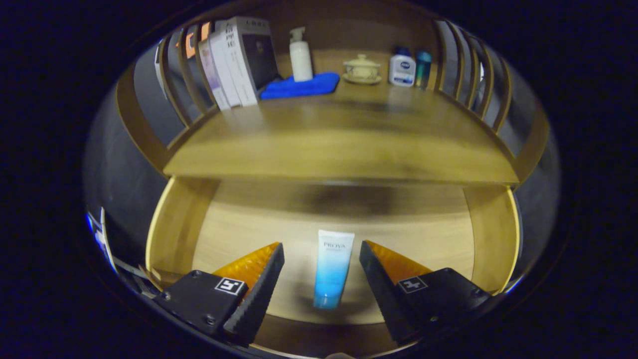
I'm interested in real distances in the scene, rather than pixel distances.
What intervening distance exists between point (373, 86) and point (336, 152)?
26.9 cm

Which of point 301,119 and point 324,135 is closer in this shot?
point 324,135

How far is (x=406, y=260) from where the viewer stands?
0.094 meters

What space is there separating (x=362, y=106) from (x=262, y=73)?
0.745 ft

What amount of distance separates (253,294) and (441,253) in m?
0.242

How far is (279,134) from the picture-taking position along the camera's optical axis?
0.538ft

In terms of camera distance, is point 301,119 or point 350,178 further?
point 301,119

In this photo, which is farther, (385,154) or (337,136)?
(337,136)

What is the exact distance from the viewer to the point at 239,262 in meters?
0.094

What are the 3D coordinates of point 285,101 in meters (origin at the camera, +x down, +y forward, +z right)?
(-0.154, 0.231, -0.063)

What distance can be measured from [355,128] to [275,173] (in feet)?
0.321

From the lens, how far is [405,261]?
9.2 centimetres

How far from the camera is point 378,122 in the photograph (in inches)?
6.59

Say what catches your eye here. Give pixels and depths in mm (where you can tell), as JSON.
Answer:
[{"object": "tube", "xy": [333, 269]}, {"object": "countertop", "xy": [339, 145], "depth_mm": 143}]

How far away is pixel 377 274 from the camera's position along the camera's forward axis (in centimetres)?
9.0

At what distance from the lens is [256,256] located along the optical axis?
0.108 meters

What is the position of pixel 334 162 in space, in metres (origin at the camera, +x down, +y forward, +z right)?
(-0.019, 0.130, 0.009)

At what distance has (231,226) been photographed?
22.3 centimetres
